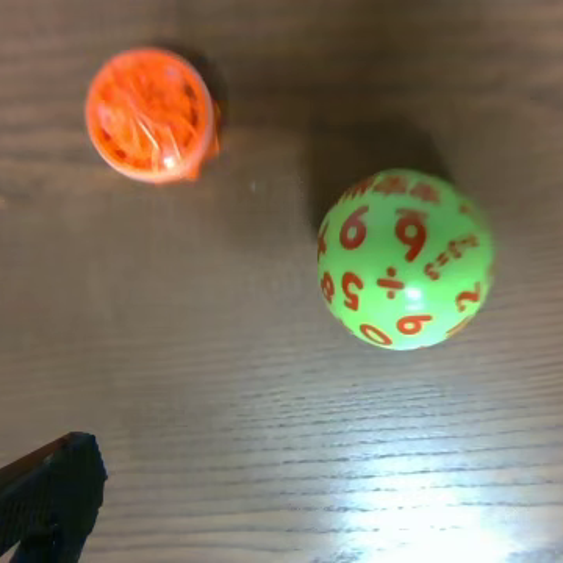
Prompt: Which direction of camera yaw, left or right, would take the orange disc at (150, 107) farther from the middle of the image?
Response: right

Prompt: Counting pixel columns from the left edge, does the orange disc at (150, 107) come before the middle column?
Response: yes

